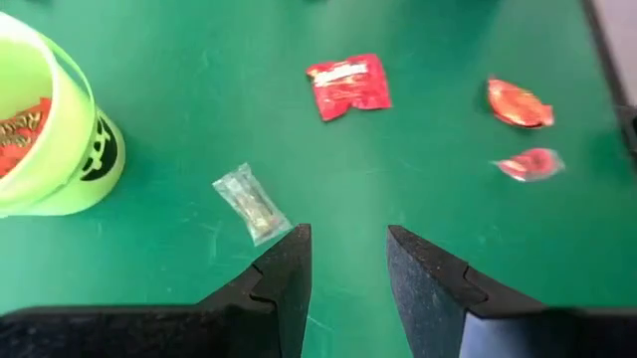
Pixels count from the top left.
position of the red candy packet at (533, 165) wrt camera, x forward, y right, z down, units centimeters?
(33.0, 21.9, -1.7)
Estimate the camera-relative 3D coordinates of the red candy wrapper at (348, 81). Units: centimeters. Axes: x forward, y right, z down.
(34.0, 2.9, -10.7)
